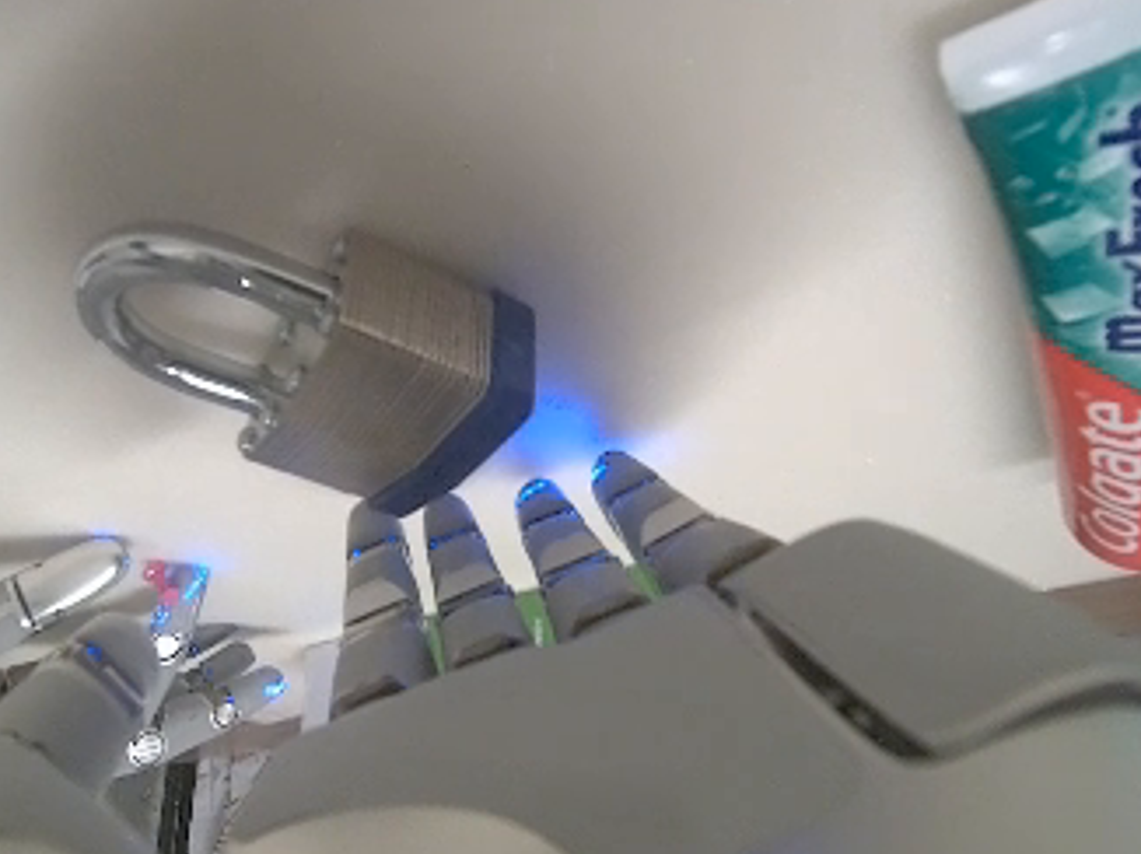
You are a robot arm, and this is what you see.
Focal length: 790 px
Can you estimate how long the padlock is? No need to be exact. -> It's about 7 cm long.
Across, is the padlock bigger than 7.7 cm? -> nope
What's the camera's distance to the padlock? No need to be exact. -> Approximately 12 cm.
